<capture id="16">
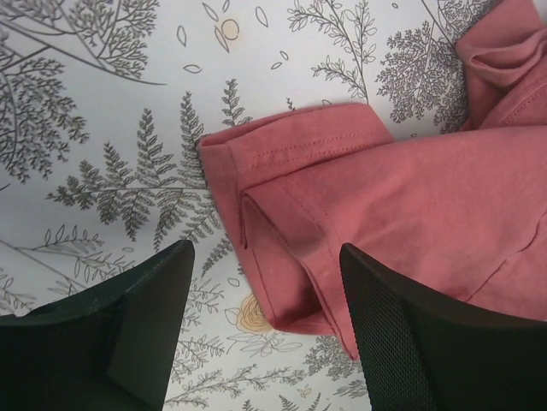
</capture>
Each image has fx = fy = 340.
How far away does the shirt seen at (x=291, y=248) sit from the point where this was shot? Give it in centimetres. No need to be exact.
16 cm
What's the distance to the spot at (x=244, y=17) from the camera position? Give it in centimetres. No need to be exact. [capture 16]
13 cm
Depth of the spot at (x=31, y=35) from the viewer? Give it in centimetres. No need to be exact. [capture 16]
11 cm
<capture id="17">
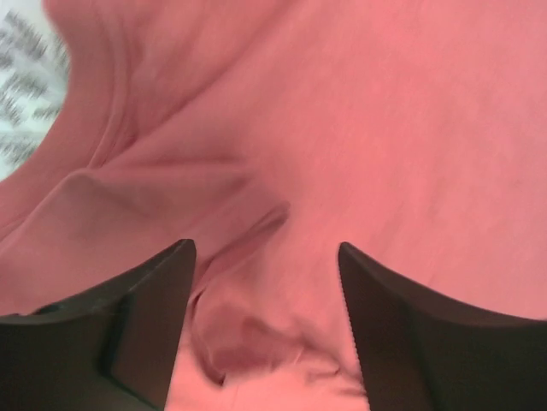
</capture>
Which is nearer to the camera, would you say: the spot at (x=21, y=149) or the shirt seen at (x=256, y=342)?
the spot at (x=21, y=149)
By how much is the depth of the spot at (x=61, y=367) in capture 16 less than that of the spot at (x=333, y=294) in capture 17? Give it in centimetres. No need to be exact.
17 cm
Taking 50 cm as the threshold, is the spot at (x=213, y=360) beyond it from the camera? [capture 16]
no
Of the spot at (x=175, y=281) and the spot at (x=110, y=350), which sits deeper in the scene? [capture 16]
the spot at (x=175, y=281)
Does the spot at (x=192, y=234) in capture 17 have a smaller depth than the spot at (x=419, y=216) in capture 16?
no
